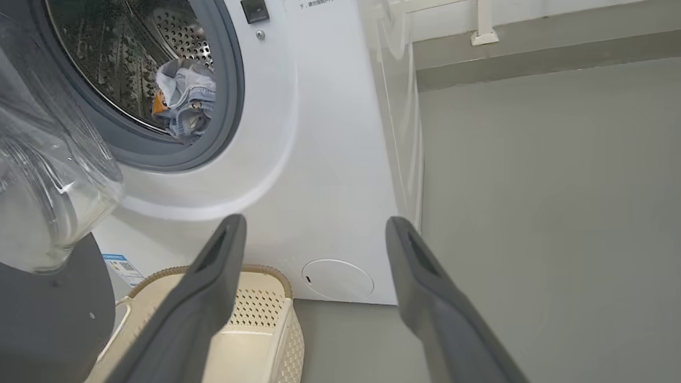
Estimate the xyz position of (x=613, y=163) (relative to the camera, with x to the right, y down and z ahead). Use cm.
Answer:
(46.2, -4.9, 62.2)

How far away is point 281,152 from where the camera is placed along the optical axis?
1.237 ft

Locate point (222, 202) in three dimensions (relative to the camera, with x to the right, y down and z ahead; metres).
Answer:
(-0.155, 0.015, 0.454)

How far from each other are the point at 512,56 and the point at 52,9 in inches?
36.96

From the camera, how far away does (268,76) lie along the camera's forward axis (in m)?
0.328

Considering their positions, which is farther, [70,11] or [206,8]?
[70,11]

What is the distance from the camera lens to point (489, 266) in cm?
52.8

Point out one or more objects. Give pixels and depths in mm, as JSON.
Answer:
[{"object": "small blue label", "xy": [122, 267], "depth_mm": 611}]

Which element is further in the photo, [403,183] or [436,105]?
[436,105]

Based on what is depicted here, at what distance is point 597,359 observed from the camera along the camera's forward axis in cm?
40.3

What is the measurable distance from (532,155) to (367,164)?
0.474 metres

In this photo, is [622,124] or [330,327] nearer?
[330,327]

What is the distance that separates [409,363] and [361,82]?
348mm

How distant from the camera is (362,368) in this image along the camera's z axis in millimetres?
461

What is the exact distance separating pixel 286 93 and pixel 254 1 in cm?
8.7

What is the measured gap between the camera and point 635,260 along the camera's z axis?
479 millimetres

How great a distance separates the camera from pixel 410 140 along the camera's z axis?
488 mm

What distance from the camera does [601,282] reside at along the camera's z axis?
0.468 metres
